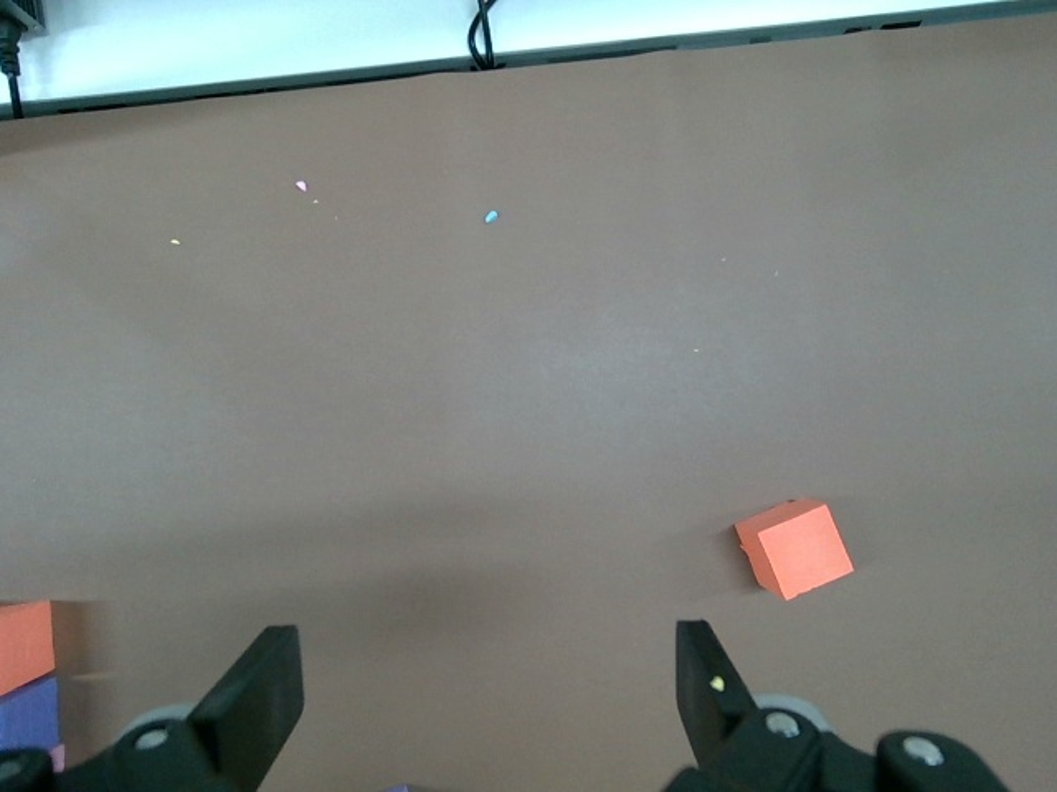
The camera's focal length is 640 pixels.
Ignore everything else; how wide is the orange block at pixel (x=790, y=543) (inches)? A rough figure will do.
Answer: 3
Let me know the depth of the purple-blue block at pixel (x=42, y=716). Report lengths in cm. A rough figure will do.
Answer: 54
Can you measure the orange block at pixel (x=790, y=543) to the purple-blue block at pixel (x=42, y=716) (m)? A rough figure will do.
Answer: 0.65
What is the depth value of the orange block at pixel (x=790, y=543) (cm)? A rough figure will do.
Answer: 51
